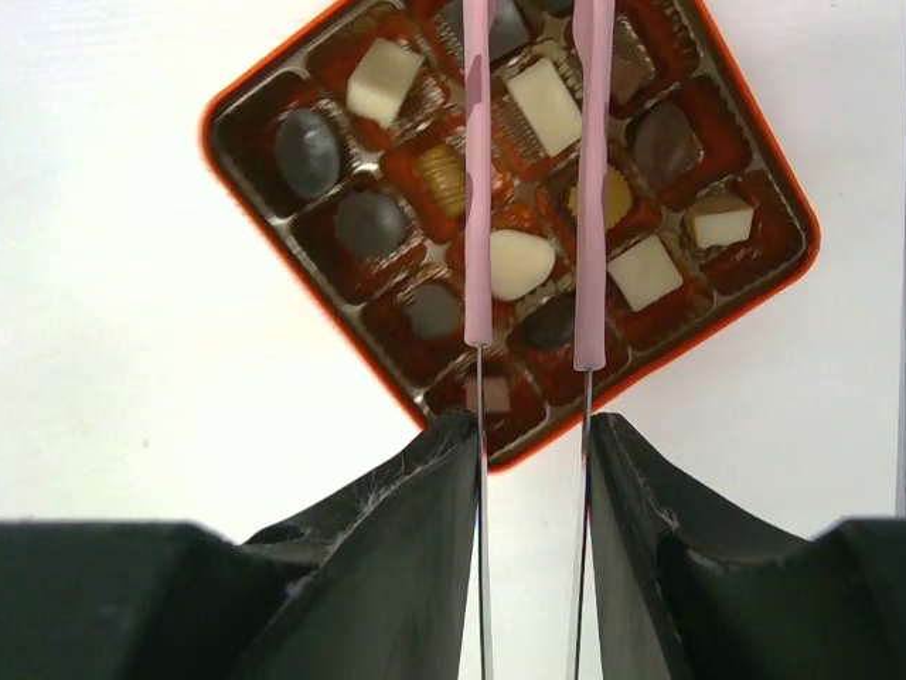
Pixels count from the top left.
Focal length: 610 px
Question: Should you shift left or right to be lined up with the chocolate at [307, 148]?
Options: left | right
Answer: left

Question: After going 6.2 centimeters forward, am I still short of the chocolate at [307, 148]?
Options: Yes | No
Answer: Yes

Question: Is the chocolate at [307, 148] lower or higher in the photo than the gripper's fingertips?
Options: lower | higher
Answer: higher

